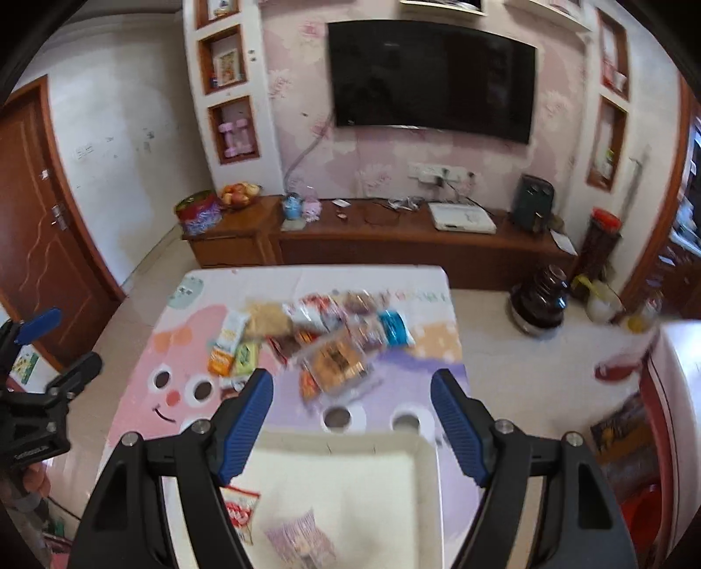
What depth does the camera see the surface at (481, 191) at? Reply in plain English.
The estimated depth of the surface at (481, 191) from the camera is 136.6 centimetres.
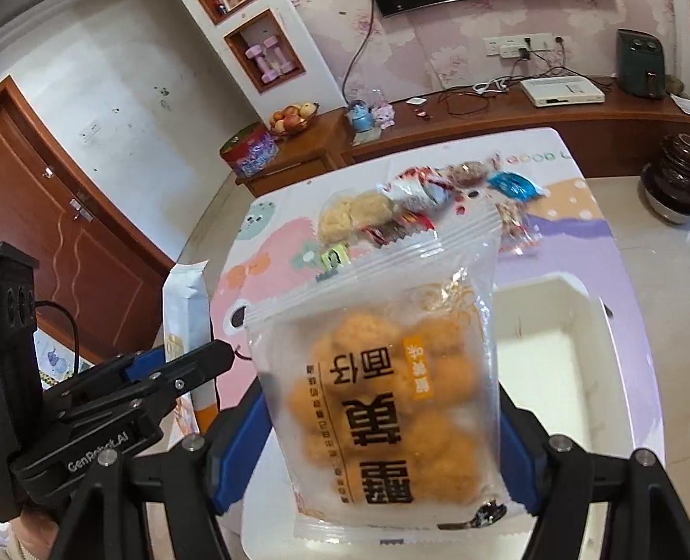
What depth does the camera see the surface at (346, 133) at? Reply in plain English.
The estimated depth of the surface at (346, 133) from the camera is 136.4 centimetres.
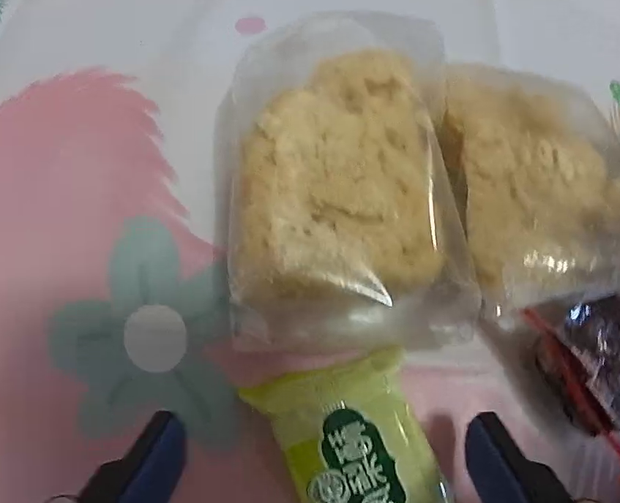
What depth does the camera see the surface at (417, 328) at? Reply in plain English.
The estimated depth of the surface at (417, 328) from the camera is 12.2 centimetres.
